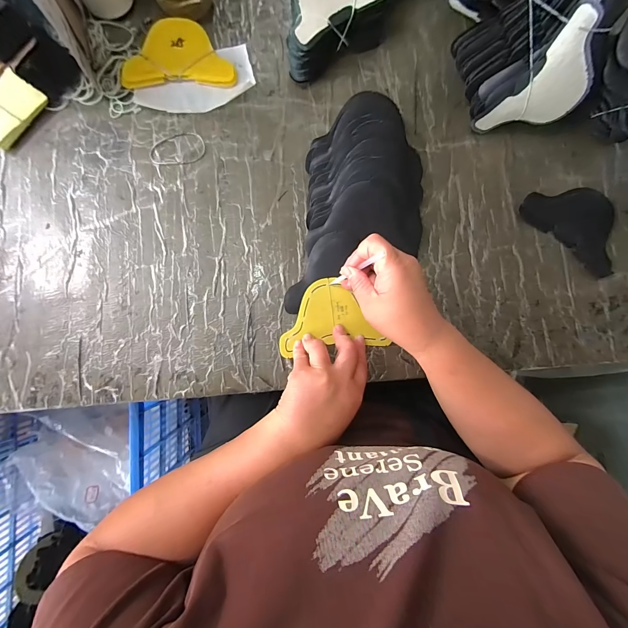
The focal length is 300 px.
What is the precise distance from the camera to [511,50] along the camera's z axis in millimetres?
363

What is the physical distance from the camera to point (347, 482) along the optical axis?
246 millimetres

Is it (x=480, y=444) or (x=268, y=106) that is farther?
(x=268, y=106)

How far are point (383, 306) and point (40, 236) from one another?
430mm

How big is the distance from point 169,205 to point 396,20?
0.402m

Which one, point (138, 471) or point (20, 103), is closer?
point (20, 103)

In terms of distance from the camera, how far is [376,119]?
348mm

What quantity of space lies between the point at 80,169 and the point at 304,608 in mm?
509

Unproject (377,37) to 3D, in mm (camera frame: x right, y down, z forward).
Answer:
(88, -379, 411)

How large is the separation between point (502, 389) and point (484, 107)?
34.4 cm

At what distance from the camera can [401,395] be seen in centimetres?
39.3

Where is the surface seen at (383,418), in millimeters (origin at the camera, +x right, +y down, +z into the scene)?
(88, 132, 379)

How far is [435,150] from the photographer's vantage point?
1.322 feet

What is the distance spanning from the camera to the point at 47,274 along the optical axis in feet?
1.225

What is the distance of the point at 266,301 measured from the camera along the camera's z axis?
0.378 m

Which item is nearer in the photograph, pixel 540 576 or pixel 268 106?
pixel 540 576

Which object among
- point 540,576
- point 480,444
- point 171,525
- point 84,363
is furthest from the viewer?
point 84,363

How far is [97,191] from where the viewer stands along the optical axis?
385mm

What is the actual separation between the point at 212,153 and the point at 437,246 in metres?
0.318

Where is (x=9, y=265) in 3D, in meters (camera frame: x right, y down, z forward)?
(-0.377, -0.060, 0.372)

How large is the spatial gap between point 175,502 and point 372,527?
18.6 cm

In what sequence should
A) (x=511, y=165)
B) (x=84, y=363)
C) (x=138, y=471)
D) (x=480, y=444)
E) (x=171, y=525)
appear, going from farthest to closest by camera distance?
(x=138, y=471)
(x=511, y=165)
(x=84, y=363)
(x=480, y=444)
(x=171, y=525)

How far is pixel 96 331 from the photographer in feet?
1.210
